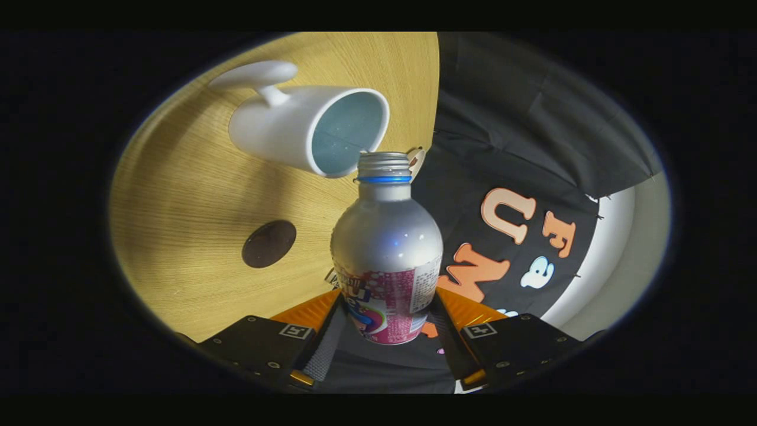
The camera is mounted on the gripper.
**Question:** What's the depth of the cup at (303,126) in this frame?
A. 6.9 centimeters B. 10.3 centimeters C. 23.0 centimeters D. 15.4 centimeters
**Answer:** A.

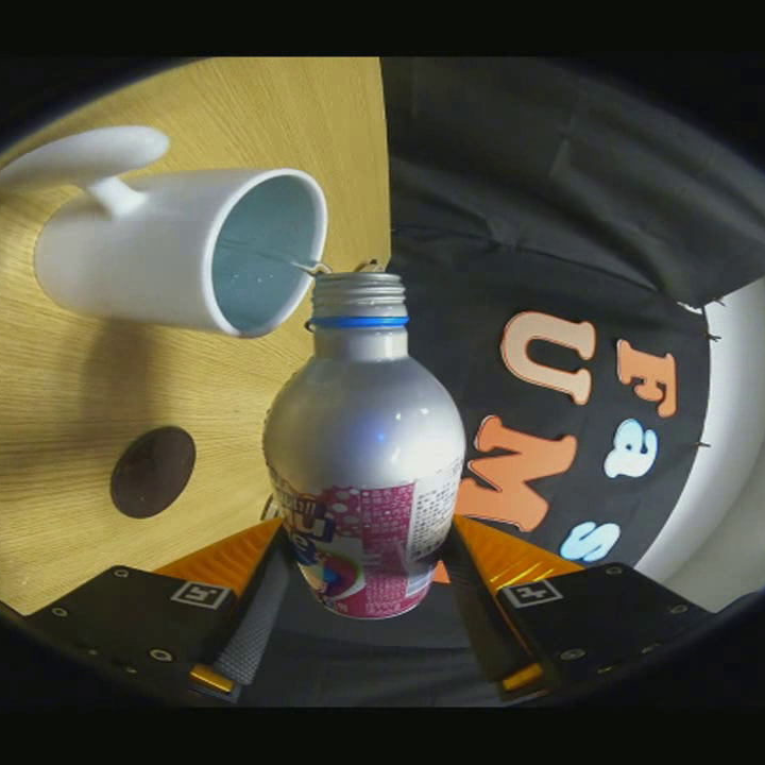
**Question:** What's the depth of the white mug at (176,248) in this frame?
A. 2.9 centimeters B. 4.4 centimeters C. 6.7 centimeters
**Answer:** C.

